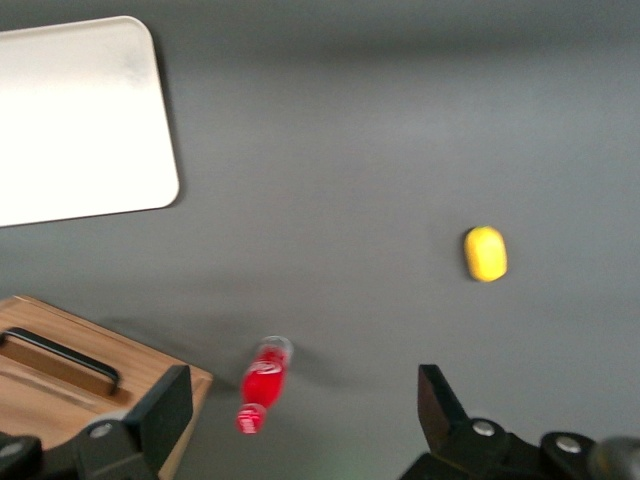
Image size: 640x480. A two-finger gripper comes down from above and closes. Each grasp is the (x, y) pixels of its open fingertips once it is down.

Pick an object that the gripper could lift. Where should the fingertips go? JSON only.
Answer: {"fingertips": [[465, 274], [501, 232]]}

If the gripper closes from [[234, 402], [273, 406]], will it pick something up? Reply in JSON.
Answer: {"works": true}

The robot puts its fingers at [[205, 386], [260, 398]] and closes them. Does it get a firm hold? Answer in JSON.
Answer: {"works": false, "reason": "slips"}

